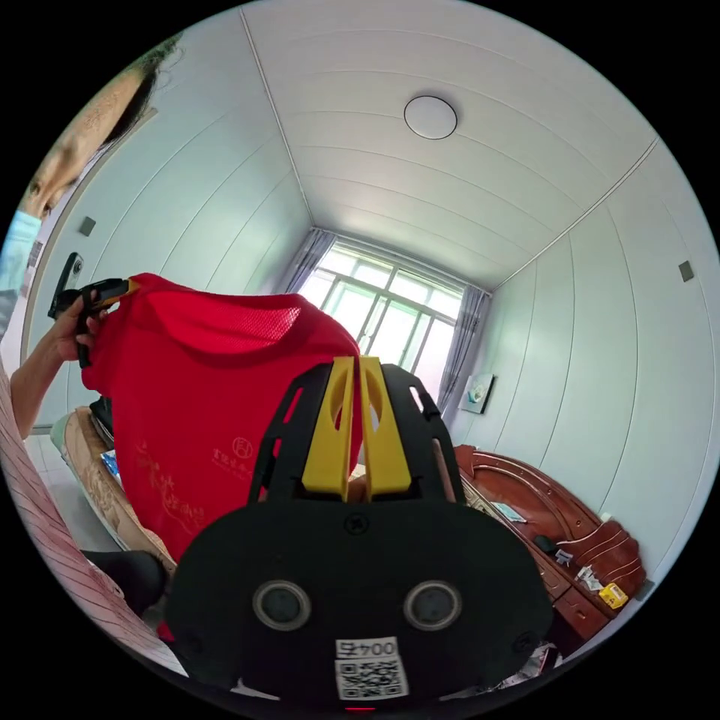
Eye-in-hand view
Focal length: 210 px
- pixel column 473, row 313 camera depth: 363 cm
